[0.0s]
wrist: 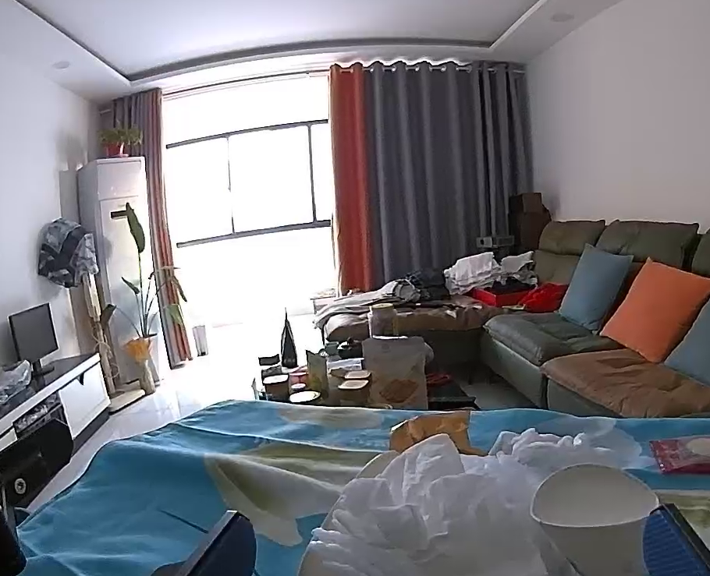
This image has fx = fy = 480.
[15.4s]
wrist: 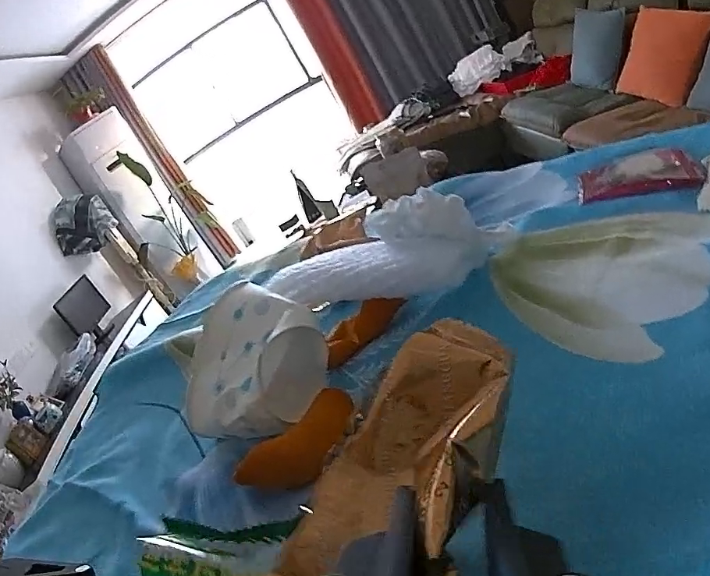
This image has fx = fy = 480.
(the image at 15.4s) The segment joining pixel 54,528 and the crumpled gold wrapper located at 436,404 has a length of 1.1 feet.
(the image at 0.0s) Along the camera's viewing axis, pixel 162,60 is 9.9 feet out.
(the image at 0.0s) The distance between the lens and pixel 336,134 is 11.5 feet.
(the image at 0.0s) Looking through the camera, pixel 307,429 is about 1.4 feet away.
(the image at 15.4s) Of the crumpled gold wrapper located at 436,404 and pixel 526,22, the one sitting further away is pixel 526,22.
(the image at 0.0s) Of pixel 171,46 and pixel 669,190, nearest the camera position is pixel 669,190.
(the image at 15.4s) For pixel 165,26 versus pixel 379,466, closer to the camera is pixel 379,466.
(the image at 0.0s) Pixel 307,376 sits 4.3 feet from the camera.
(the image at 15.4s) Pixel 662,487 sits 0.3 feet from the camera.
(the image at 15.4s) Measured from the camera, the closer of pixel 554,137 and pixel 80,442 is pixel 80,442.
